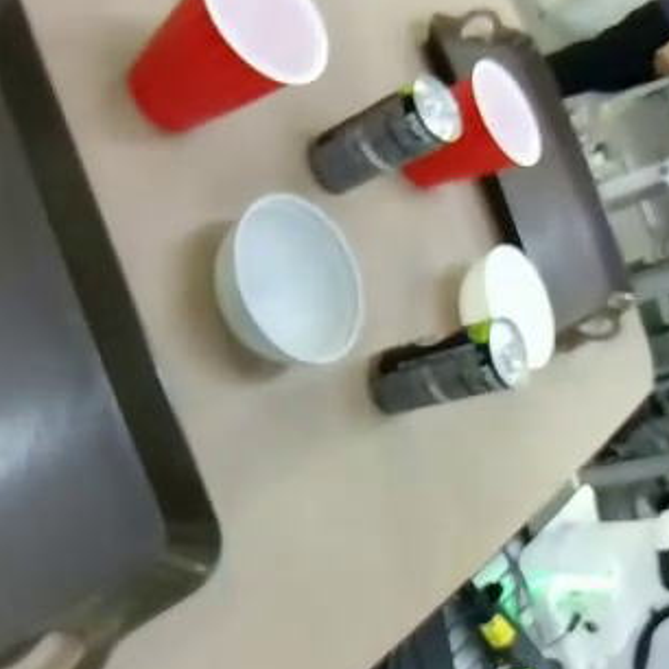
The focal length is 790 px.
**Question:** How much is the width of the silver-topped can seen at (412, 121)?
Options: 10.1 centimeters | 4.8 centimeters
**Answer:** 4.8 centimeters

